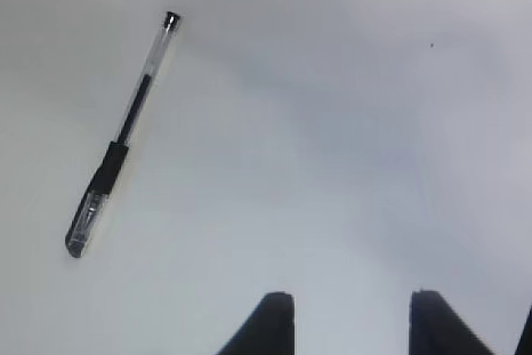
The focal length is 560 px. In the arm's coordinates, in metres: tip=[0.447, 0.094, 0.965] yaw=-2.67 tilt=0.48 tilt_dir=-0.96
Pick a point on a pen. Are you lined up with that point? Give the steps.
Pen: pixel (98, 188)
Going straight down, the gripper lands at: (371, 279)
Offset right in the image ≈ -0.154 m
Offset up in the image ≈ 0.050 m
Image right, in the arm's axes = (cos(yaw), sin(yaw)) = (cos(-2.67), sin(-2.67)) = (-0.891, -0.454)
Image up, in the arm's axes = (-sin(yaw), cos(yaw)) = (0.454, -0.891)
Move = offset right × image right + offset up × image up = -0.154 × (-0.891, -0.454) + 0.050 × (0.454, -0.891) = (0.160, 0.025) m
Goal = tip + move = (0.447, 0.094) + (0.160, 0.025) = (0.607, 0.119) m
Length of the move = √(0.160² + 0.025²) = 0.162 m
Lined up (within 0.02 m)? 0.162 ≥ 0.02, so no
